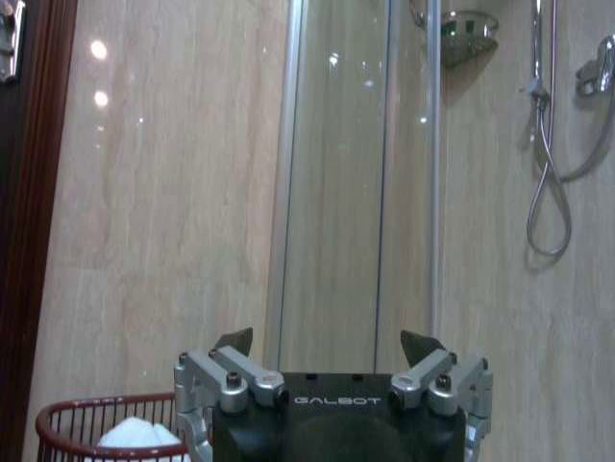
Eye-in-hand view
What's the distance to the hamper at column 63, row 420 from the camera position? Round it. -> 24 inches.
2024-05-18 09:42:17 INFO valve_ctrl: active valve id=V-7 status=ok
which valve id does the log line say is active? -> V-7
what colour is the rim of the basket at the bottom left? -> reddish brown
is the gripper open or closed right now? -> it's open, with a gap between the two fingers.
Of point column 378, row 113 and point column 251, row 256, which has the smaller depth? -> Point column 378, row 113.
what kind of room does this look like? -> it looks like a bathroom with a glass shower enclosure.
